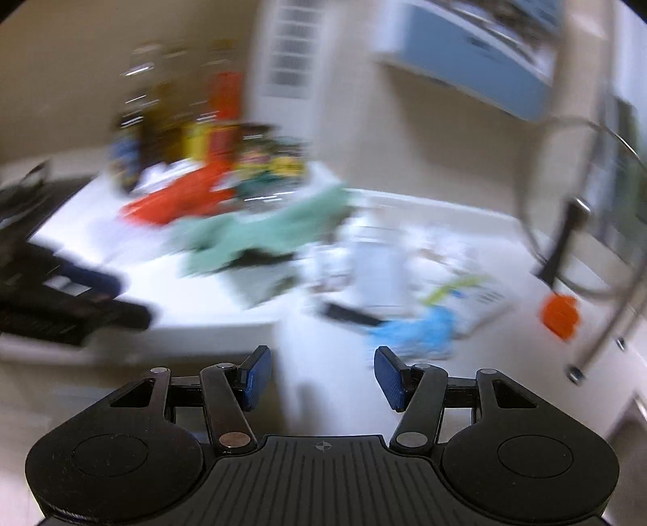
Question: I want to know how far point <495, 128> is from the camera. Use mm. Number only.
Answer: 430

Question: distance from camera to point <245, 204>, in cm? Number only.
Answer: 43

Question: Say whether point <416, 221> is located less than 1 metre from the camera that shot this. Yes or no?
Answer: Yes

